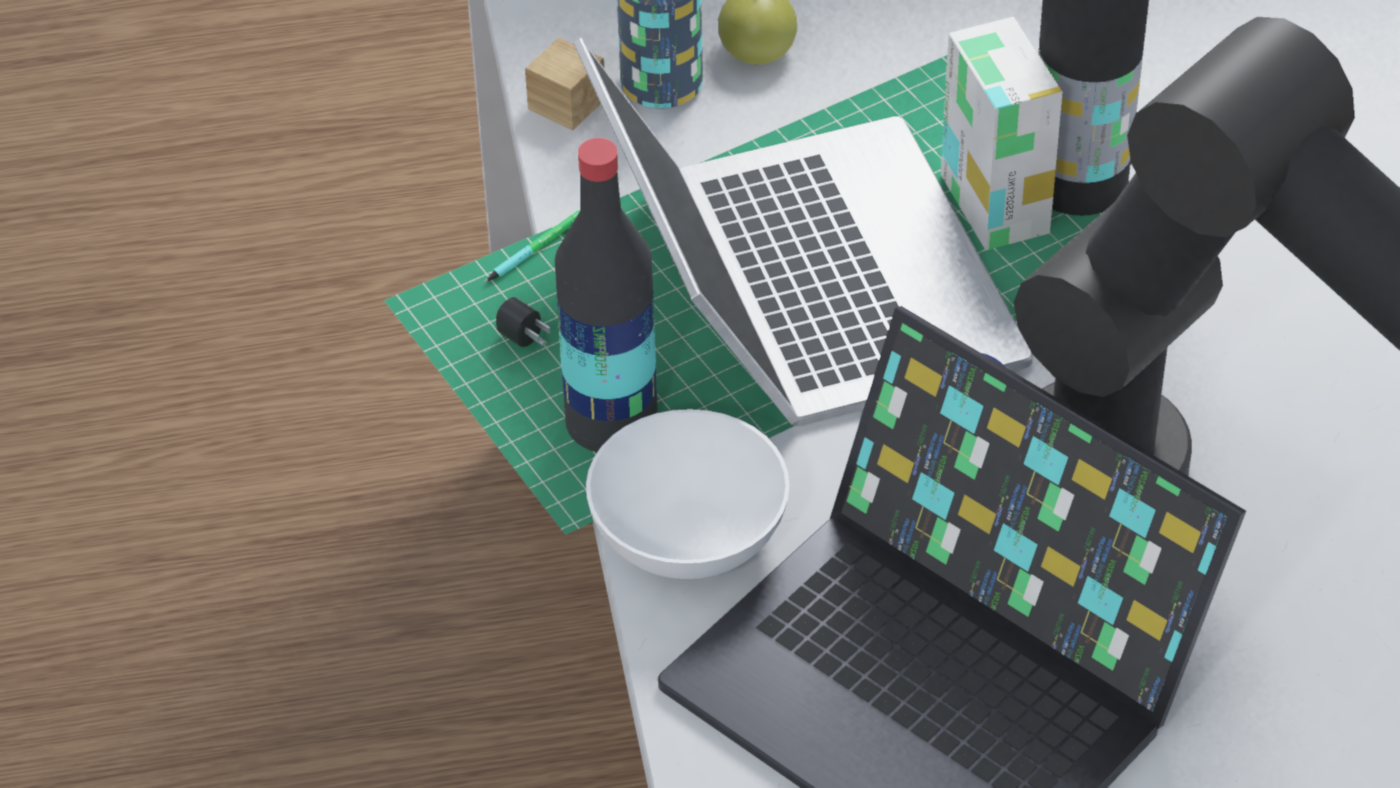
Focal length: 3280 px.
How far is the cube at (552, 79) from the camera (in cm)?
290.2
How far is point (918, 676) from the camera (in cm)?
249.0
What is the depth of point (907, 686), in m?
2.484
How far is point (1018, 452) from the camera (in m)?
2.468
